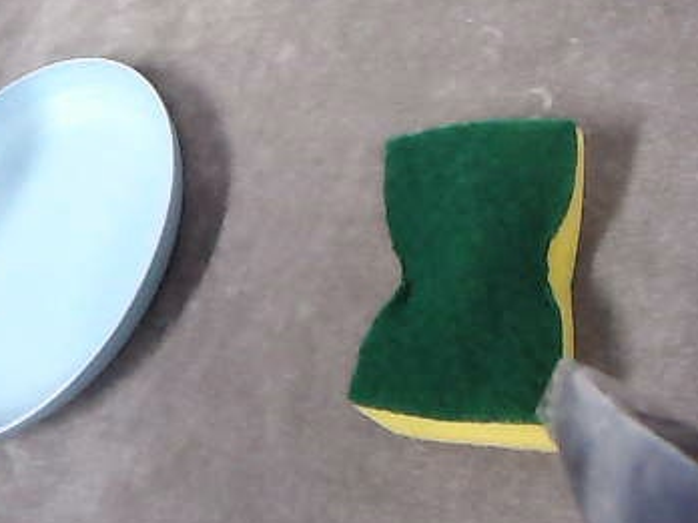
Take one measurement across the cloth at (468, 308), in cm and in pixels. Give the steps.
Actual span ≈ 10.3 cm
Edge pixels: (452, 441), (492, 121)
Apparent span = √((492 - 452)² + (441 - 121)²) = 322 px
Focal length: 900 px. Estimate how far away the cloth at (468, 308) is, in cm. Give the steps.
Depth = focal length × actual span / apparent span = 900 × 10.3 / 322 = 28.8 cm
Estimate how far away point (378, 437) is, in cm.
31.2
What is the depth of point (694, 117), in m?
0.300
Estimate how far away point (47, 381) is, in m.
0.407
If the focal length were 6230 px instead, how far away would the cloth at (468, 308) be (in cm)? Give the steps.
Depth = focal length × actual span / apparent span = 6230 × 10.3 / 322 = 199.3 cm
